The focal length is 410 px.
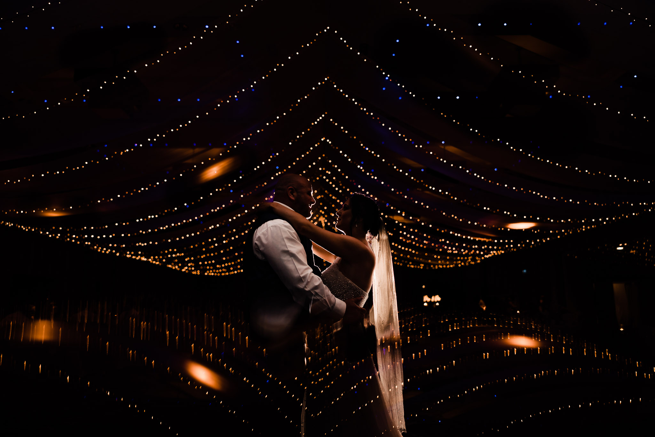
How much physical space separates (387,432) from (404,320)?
6903mm

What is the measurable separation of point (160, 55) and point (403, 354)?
2.63m

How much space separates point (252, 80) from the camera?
2959 mm

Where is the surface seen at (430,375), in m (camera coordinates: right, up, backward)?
(0.54, -0.82, -2.14)

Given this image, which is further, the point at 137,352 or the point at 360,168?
the point at 360,168

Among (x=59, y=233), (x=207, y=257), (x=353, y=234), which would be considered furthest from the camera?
(x=207, y=257)

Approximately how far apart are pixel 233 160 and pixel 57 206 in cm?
197

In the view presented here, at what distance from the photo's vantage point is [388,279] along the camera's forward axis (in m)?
2.70

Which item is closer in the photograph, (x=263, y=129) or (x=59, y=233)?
(x=263, y=129)

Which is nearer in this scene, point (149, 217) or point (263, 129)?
point (263, 129)

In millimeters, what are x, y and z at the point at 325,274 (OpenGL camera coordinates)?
(-12, -315, -2271)

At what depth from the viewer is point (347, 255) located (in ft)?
6.93

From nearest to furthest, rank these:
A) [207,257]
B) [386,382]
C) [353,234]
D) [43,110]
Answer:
[386,382] → [353,234] → [43,110] → [207,257]

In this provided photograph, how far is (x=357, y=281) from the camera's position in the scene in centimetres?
224

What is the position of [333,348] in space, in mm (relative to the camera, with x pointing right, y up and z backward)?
(38, -880, -2754)

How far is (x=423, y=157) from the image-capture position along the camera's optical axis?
3.79 metres

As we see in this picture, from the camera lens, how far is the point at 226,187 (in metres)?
4.42

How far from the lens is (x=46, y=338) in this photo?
3625 mm

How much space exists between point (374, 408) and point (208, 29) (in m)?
2.31

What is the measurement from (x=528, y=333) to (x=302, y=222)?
454 cm

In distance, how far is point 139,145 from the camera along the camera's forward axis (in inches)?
135

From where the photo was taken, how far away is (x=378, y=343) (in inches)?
98.0

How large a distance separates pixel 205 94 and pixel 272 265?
1.89 metres
